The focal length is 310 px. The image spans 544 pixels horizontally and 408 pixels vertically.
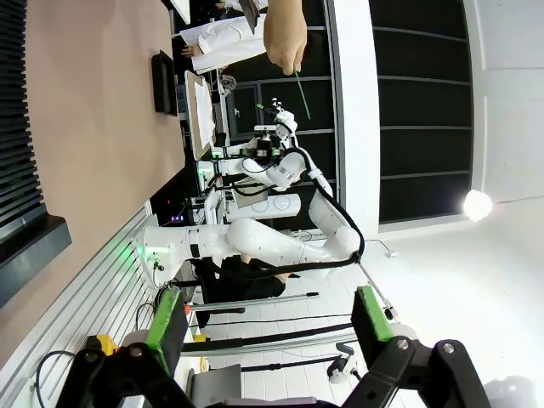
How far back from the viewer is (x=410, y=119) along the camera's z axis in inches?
188.14

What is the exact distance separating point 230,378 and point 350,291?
10.664 feet

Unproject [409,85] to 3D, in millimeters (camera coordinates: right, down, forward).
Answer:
(2332, -2083, 4571)

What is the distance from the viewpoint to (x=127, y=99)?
574 mm

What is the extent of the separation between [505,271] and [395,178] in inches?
98.17

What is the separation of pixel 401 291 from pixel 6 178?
4.177m

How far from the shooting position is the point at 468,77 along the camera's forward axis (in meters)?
4.568

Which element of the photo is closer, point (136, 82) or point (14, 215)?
point (14, 215)

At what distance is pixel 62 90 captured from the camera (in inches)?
13.04

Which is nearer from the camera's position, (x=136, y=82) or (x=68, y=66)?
(x=68, y=66)

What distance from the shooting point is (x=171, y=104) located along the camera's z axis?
2.890 ft

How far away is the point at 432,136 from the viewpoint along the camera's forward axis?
491.6 centimetres

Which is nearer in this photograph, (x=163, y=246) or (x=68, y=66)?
(x=68, y=66)

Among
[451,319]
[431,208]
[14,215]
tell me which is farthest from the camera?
[431,208]

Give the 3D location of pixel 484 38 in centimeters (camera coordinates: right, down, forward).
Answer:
(377.6, -301.7, 391.8)

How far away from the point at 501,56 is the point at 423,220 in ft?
11.160

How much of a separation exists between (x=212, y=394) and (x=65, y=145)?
3.188 feet

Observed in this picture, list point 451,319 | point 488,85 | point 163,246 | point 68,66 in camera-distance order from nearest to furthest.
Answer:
point 68,66
point 163,246
point 451,319
point 488,85

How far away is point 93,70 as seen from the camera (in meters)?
0.419

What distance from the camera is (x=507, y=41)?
3345 millimetres

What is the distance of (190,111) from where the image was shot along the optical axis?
1830mm

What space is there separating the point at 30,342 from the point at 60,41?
1.522 feet

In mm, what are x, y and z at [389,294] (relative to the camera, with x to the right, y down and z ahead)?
(1547, 1124, 3725)
